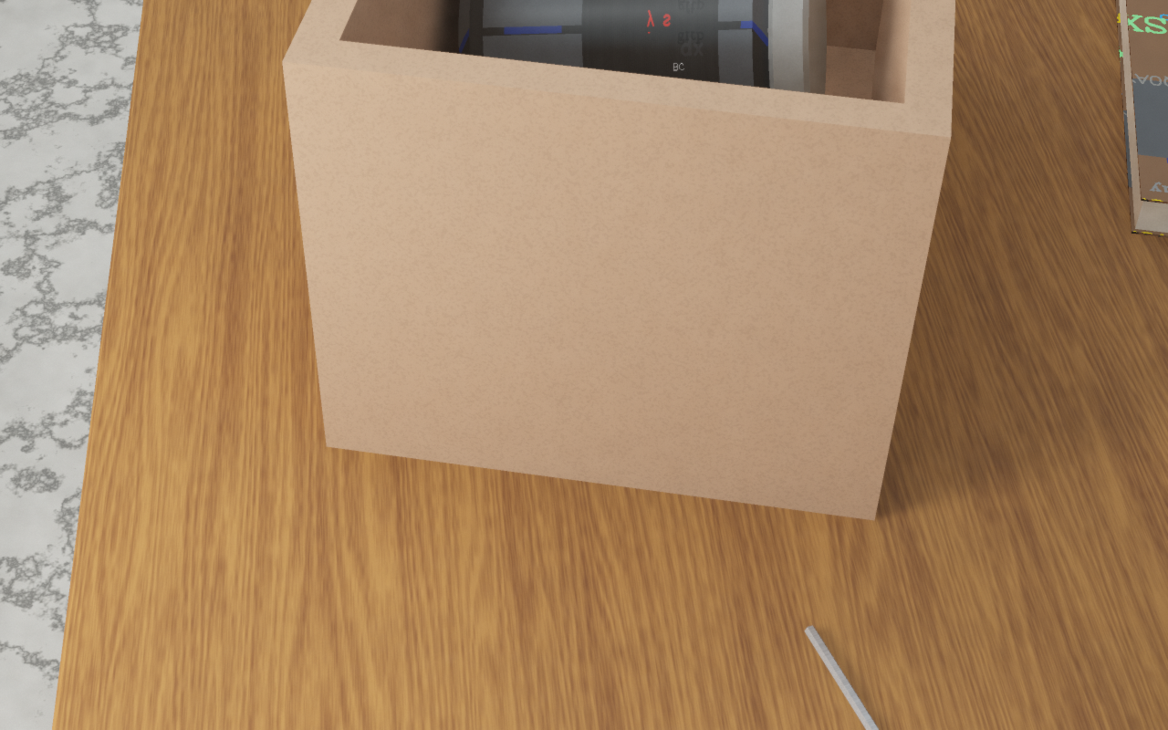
Camera distance of the surface at column 907, row 135?
21.1 inches
How far is the surface at column 907, row 135 from the surface at column 647, row 65?
6.6 inches
Checking: how far is the surface at column 6, row 60 from the surface at column 445, row 404?
54.8 inches
Tell me the distance from the viewpoint to the surface at column 6, row 60.
74.3 inches
From the camera, how far is the surface at column 445, row 404?
25.5 inches
Give the depth of the surface at column 1079, row 8 relative to the camera.
34.9 inches
